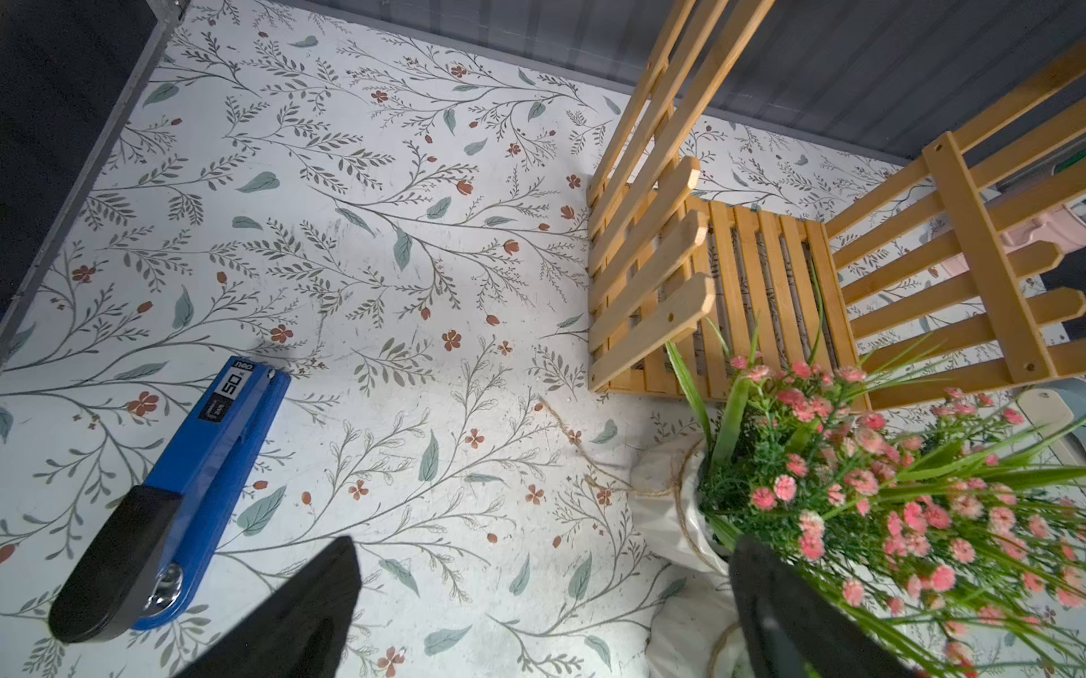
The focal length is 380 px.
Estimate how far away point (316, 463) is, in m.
0.271
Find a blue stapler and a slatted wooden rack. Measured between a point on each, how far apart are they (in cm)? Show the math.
Blue stapler: pixel (130, 587), depth ≈ 18.7 cm
Slatted wooden rack: pixel (684, 264), depth ≈ 21.3 cm
Gap in the image plane ≈ 32.2 cm
Depth gap = 21.3 − 18.7 = 2.6 cm
Straight-line distance = √(gap in the image plane² + depth gap²) = √(32.2² + 2.6²) = 32.3 cm
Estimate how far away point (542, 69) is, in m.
0.456
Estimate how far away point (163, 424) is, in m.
0.258
